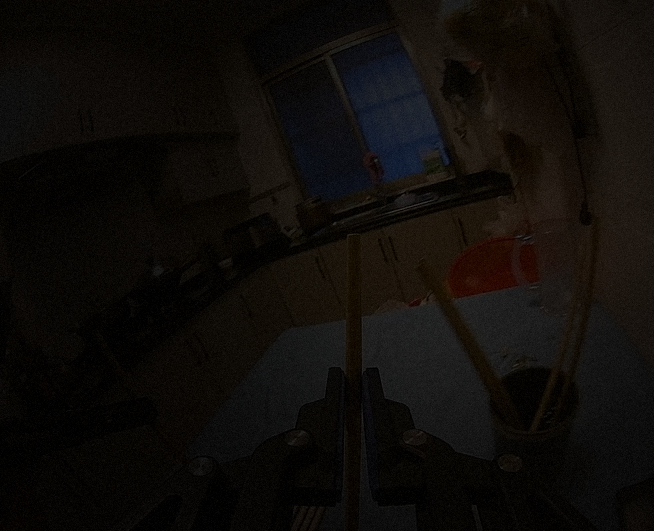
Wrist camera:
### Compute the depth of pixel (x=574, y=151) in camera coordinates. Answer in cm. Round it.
49 centimetres

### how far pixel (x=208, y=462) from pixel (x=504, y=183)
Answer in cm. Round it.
161 centimetres

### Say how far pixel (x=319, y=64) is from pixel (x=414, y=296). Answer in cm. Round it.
182 centimetres

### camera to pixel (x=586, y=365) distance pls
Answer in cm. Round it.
28 centimetres

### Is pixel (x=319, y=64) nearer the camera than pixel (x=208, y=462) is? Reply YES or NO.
NO

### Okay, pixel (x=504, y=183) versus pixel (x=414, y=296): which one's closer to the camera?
pixel (x=504, y=183)

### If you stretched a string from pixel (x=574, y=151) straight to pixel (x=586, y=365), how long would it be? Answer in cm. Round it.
48 centimetres

